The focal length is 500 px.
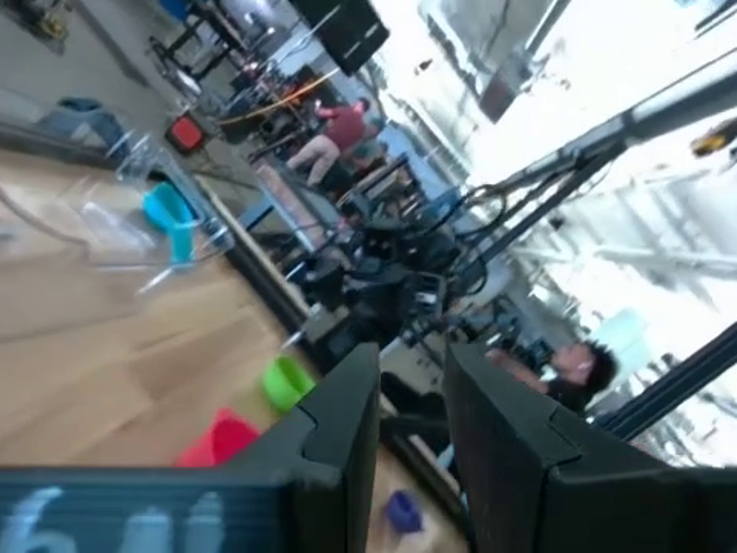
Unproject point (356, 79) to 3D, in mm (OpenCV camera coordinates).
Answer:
(-100, -1707, 4311)

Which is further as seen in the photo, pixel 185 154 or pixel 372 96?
pixel 372 96

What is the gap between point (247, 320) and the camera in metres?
0.659

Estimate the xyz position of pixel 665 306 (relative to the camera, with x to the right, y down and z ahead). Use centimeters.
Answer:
(235.1, 23.7, 389.1)

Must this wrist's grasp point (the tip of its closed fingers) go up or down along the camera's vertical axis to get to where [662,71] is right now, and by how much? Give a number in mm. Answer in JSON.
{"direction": "up", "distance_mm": 1194}

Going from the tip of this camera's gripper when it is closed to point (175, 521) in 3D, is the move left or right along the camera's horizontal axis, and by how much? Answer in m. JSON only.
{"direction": "left", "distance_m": 0.025}

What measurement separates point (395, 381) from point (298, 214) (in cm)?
85.7

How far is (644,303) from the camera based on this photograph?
13.037 feet

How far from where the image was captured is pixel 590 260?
4298 mm

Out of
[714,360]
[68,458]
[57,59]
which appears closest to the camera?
[68,458]

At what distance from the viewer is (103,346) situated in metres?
0.386

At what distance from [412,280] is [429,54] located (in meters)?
4.157

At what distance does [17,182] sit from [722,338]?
866 mm

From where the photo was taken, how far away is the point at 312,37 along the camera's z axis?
4185mm

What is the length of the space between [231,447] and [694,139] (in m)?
3.365

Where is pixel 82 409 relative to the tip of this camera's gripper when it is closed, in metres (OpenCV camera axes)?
(-0.199, 0.067, 0.216)

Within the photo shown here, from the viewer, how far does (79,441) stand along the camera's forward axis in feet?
1.003

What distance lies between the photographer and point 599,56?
3204mm

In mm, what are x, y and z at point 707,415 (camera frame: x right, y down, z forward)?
(2432, 999, 3513)

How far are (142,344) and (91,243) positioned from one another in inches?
4.79

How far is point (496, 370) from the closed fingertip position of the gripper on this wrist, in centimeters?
2.3

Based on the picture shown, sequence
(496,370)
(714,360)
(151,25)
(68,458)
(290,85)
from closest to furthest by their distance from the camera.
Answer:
(496,370) → (68,458) → (714,360) → (290,85) → (151,25)

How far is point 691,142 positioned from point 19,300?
3481mm

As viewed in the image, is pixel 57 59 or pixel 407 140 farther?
pixel 407 140

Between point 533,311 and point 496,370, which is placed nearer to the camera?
point 496,370

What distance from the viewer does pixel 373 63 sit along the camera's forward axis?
4.355 metres

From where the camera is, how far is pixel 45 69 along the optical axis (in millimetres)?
2874
